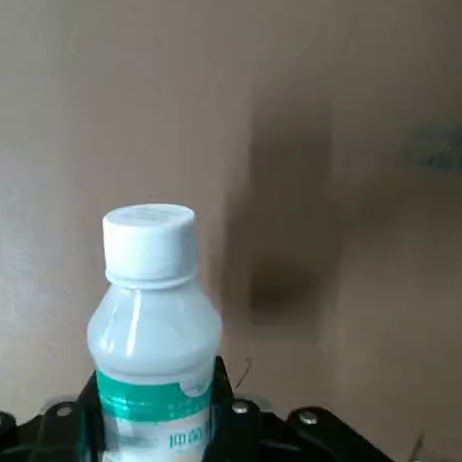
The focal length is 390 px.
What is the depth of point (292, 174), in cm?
17.8
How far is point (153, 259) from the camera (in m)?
0.109
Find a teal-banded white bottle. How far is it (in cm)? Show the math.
Pixel: (154, 333)
Edges: (88, 339), (220, 339)
Apparent size = 220 - 88 = 132 px
True size ≈ 4.1 cm
Distance = focal length * true size / apparent size = 390 * 4.1 / 132 = 12.1 cm
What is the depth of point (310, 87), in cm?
16.6
